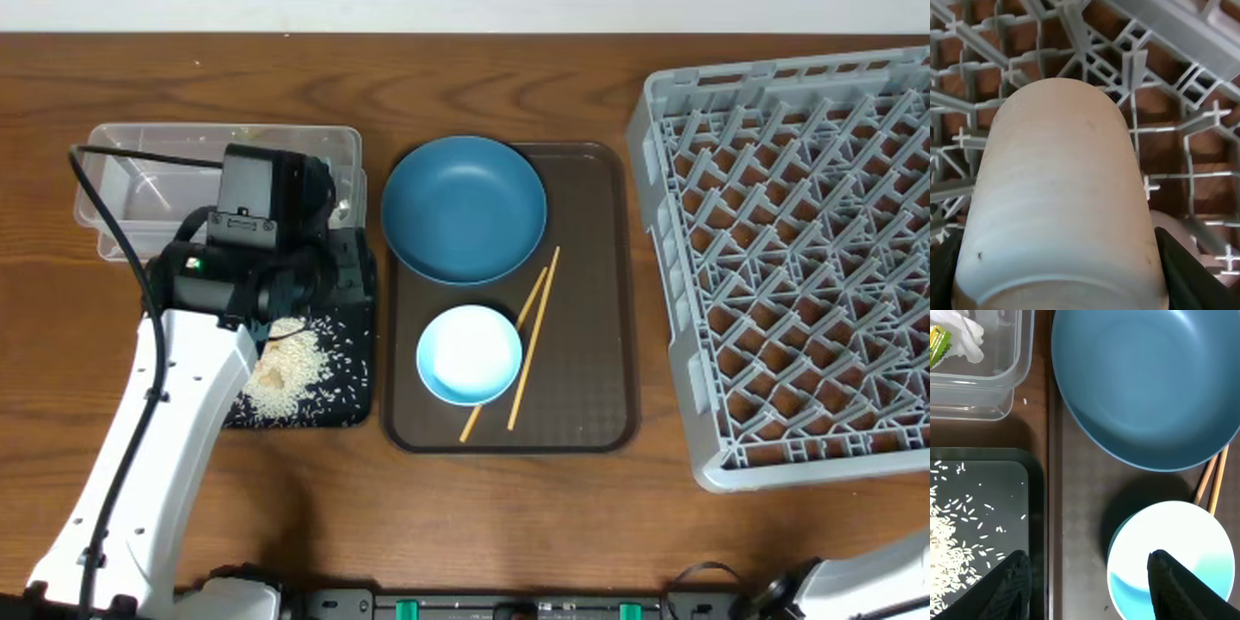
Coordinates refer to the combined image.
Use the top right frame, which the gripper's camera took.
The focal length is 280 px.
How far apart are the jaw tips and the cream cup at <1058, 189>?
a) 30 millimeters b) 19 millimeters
a) 30 millimeters

